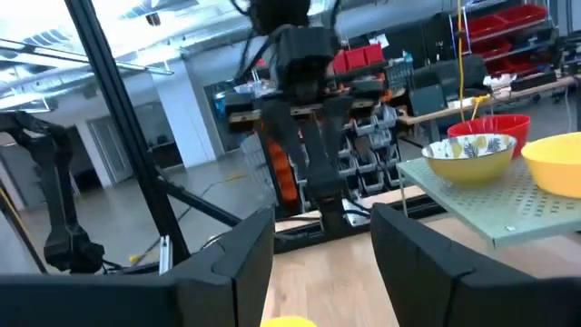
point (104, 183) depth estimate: 16 feet
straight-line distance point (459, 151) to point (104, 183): 18 feet
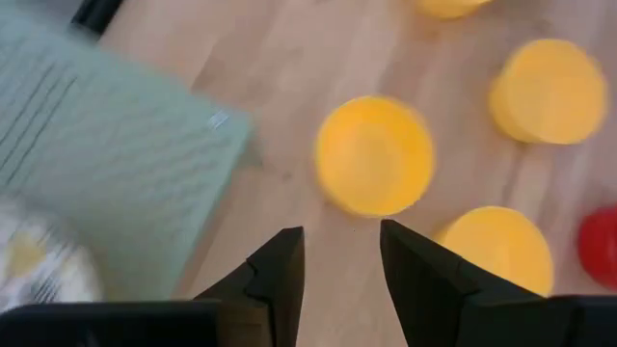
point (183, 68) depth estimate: 1 foot
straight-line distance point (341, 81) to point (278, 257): 1 foot
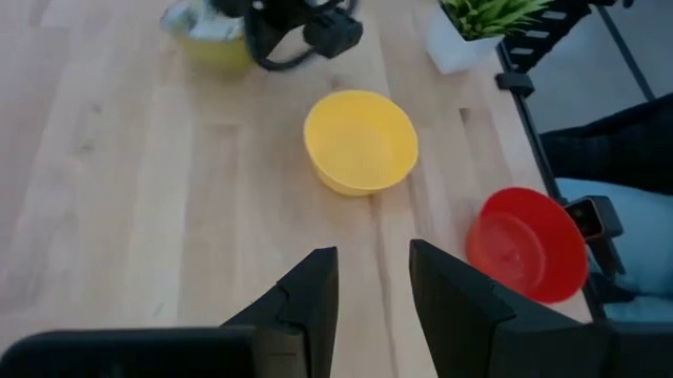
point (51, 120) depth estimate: 1 foot
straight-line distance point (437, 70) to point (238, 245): 1 foot
